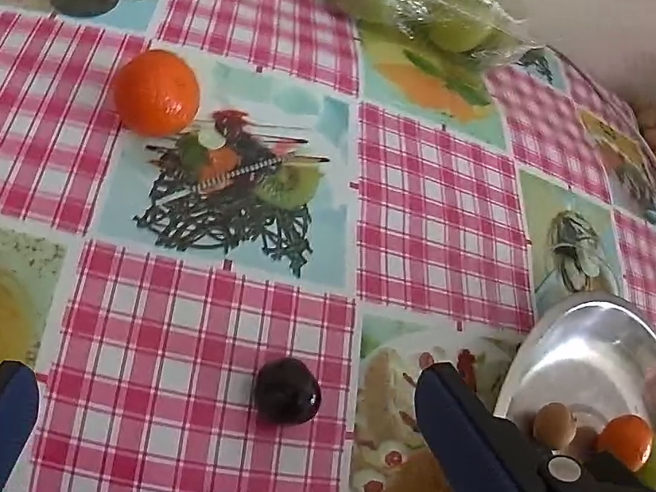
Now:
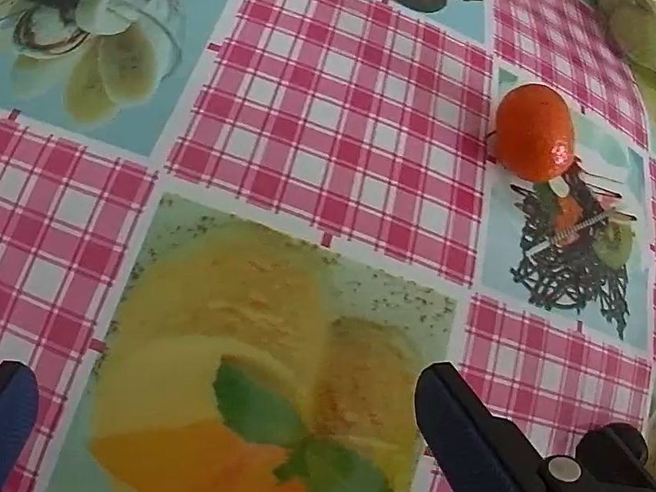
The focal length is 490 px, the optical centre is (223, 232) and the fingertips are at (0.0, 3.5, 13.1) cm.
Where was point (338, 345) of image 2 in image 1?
out of view
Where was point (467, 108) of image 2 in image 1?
[110, 88]
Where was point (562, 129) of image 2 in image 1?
[175, 87]
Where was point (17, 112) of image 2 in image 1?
out of view
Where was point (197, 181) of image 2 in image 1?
out of view
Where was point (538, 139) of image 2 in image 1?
[145, 100]
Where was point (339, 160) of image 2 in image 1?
out of view
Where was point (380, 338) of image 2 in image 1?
out of view
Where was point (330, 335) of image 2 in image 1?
out of view
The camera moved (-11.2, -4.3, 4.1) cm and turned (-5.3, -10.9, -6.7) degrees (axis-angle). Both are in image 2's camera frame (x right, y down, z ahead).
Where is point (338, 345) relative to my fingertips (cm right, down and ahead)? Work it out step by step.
Same point in image 1: out of view, so can't triangulate
Depth by eye ≈ 15.5 cm
Right of the camera ≈ 3.8 cm
Down from the camera ≈ 3.7 cm
From the fingertips = (right, down, depth) - fingertips = (3.8, 3.7, 15.5) - (0.0, 3.5, 13.1) = (3.8, 0.2, 2.4) cm
Is that point where the fingertips would close? no
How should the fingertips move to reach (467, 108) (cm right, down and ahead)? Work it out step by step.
Same point in image 1: (110, 88)
Lens distortion: too large to triangulate
Depth by eye ≈ 19.5 cm
Right of the camera ≈ 11.0 cm
Down from the camera ≈ -5.6 cm
From the fingertips = (right, down, depth) - fingertips = (11.0, -5.6, 19.5) - (0.0, 3.5, 13.1) = (11.0, -9.1, 6.4) cm
Is that point where the fingertips would close? no
